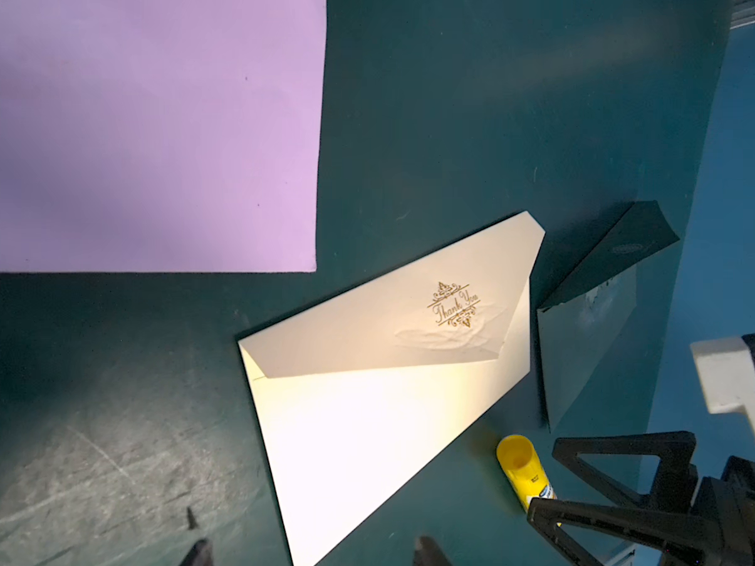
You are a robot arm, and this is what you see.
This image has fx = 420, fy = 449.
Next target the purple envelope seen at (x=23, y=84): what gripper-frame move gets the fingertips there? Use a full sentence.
It's 2.9 inches to the left, 3.4 inches up and 2.1 inches forward.
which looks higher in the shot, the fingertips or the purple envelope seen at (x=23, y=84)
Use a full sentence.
In the shot, the purple envelope seen at (x=23, y=84) appears higher than the fingertips.
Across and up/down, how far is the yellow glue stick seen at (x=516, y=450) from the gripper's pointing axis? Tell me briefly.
Go 5.4 inches to the right and 5.0 inches down.
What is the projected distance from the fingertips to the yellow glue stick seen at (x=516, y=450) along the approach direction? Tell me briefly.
5.9 inches or so.
